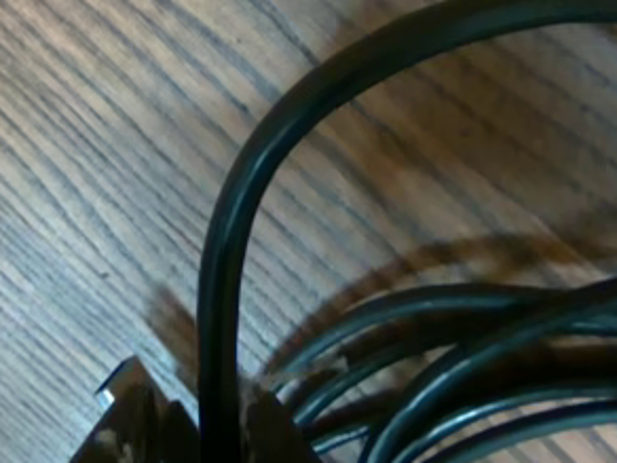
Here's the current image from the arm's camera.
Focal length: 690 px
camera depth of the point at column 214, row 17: 12.0 cm
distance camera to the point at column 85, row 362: 14.8 cm
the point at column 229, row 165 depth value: 12.9 cm
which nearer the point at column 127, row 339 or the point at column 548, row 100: the point at column 548, row 100
